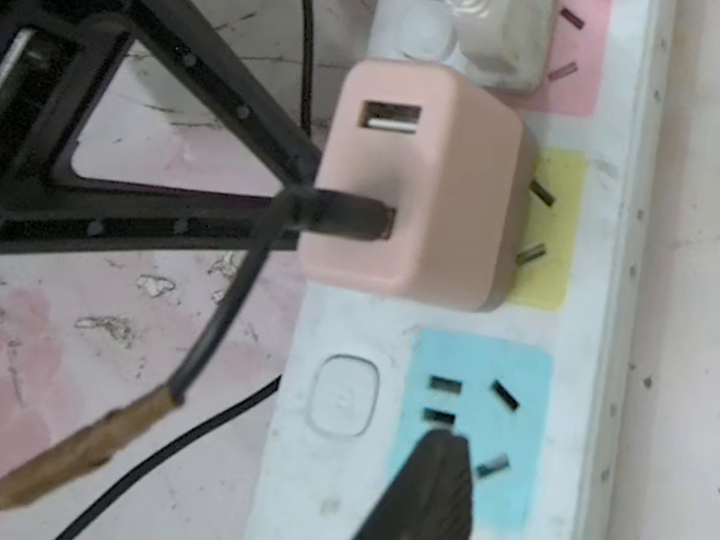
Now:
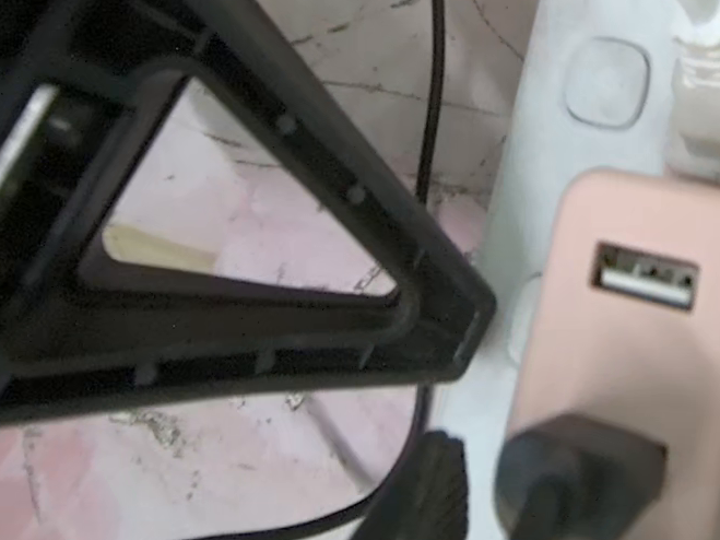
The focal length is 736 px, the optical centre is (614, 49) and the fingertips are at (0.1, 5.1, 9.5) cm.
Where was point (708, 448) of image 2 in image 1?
[419, 207]
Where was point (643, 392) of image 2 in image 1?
[384, 181]
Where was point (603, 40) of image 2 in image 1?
out of view
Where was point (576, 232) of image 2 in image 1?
[351, 97]
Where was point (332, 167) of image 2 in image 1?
[224, 91]
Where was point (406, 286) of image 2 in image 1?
[284, 181]
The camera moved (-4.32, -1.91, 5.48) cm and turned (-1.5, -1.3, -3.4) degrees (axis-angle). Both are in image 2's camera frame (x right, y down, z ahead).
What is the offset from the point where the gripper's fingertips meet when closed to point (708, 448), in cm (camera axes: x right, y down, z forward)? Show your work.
Match in image 1: (419, 207)
Lens distortion: small
With the camera's turn undone = (419, 207) rotated by (1.5, 1.3, 3.4) degrees = (429, 175)
Disparity in x = 429 − 708 = -279 px
Pixels from centre = 429 − 614 = -185 px
Depth = (focal length × move right − pixels from centre × move ahead) / disparity = (736 × (-4.32) − (-185) × 5.48) / (-279) = (-3179.52 − (-1013.8)) / (-279) = -2165.72 / (-279) = 7.8 cm
Right of the camera ≈ 1.0 cm
Down from the camera ≈ 3.9 cm
Offset = (right, down, depth) − fingertips = (1.0, 3.9, 7.8) − (0.1, 5.1, 9.5) = (0.9, -1.2, -1.7) cm
Between the fingers? maybe
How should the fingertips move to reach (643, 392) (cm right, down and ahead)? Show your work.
Match in image 1: (384, 181)
Lens distortion: small
With the camera's turn undone = (384, 181) rotated by (1.5, 1.3, 3.4) degrees = (396, 147)
Disparity in x = 396 − 643 = -247 px
Pixels from centre = 396 − 614 = -218 px
Depth = (focal length × move right − pixels from centre × move ahead) / disparity = (736 × (-4.32) − (-218) × 5.48) / (-247) = (-3179.52 − (-1194.64)) / (-247) = -1984.88 / (-247) = 8.0 cm
Right of the camera ≈ 0.3 cm
Down from the camera ≈ 3.5 cm
Offset = (right, down, depth) − fingertips = (0.3, 3.5, 8.0) − (0.1, 5.1, 9.5) = (0.2, -1.6, -1.5) cm
Between the fingers? no
